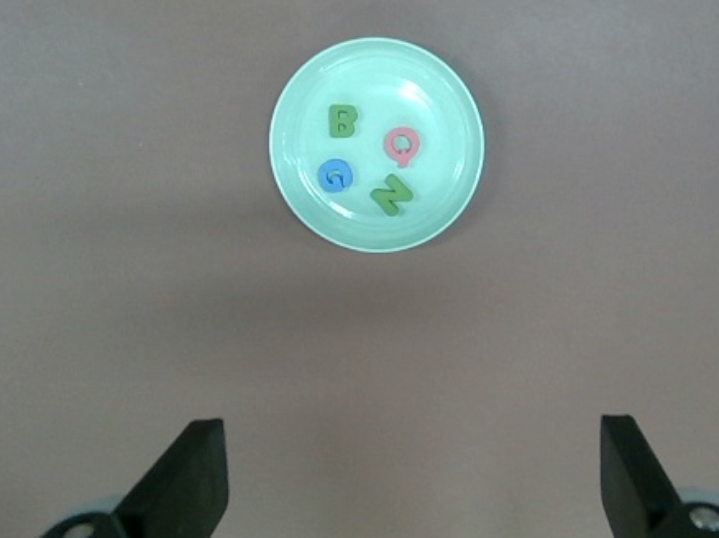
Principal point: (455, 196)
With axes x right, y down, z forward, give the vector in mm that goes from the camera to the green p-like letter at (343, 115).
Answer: (-105, -76, 601)
